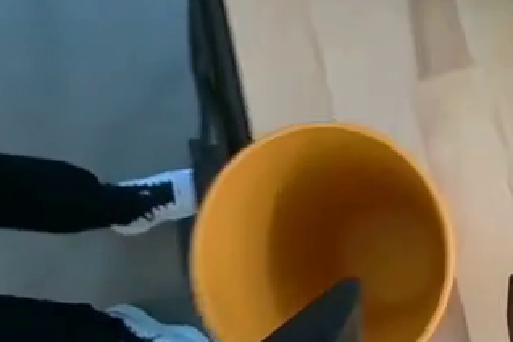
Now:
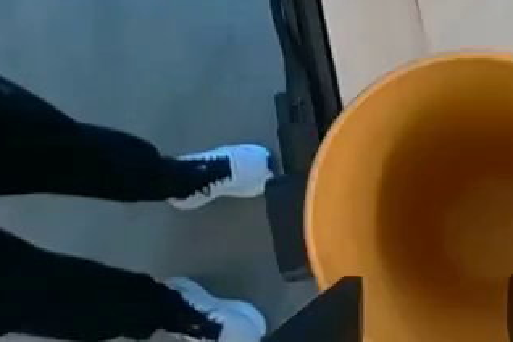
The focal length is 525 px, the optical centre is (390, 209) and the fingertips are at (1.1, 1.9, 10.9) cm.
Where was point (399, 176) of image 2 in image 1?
[288, 218]
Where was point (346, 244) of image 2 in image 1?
[235, 281]
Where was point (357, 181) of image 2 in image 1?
[245, 225]
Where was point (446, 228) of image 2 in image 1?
[344, 258]
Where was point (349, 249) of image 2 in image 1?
[238, 285]
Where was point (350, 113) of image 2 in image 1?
[232, 168]
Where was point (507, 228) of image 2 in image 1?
[397, 256]
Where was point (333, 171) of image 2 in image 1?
[220, 218]
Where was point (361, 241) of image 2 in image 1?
[252, 278]
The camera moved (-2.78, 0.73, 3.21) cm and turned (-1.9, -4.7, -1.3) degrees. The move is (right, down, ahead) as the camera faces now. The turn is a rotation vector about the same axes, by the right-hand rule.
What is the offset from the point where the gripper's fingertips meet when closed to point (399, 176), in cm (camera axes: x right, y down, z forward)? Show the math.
Match in image 1: (288, 218)
Lens distortion: small
With the camera's turn undone = (288, 218) rotated by (1.9, 4.7, 1.3) degrees = (332, 199)
Parallax in x = 332 − 399 = -67 px
Pixels from centre = 332 − 390 = -58 px
Depth = (focal length × move right − pixels from centre × move ahead) ÷ parallax = (525 × (-2.78) − (-58) × 3.21) ÷ (-67) = (-1459.5 − (-186.18)) ÷ (-67) = -1273.32 ÷ (-67) = 19.0 cm
Right of the camera = (x − centre x) × depth ÷ focal length = (399 − 390) × 19.0 ÷ 525 = 0.3 cm
Down from the camera = (y − centre y) × depth ÷ focal length = (176 − 209) × 19.0 ÷ 525 = -1.2 cm
From the fingertips = (right, down, depth) − fingertips = (0.3, -1.2, 19.0) − (1.1, 1.9, 10.9) = (-0.8, -3.1, 8.1) cm
Is that point where the fingertips would close? no
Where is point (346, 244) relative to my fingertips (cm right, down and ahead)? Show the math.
Match in image 1: (235, 281)
Lens distortion: small
With the camera's turn undone = (235, 281) rotated by (1.9, 4.7, 1.3) degrees = (280, 259)
Parallax in x = 280 − 346 = -66 px
Pixels from centre = 280 − 390 = -110 px
Depth = (focal length × move right − pixels from centre × move ahead) ÷ parallax = (525 × (-2.78) − (-110) × 3.21) ÷ (-66) = (-1459.5 − (-353.1)) ÷ (-66) = -1106.4 ÷ (-66) = 16.8 cm
Right of the camera = (x − centre x) × depth ÷ focal length = (346 − 390) × 16.8 ÷ 525 = -1.4 cm
Down from the camera = (y − centre y) × depth ÷ focal length = (244 − 209) × 16.8 ÷ 525 = 1.1 cm
From the fingertips = (right, down, depth) − fingertips = (-1.4, 1.1, 16.8) − (1.1, 1.9, 10.9) = (-2.5, -0.8, 5.9) cm
Is that point where the fingertips would close? no
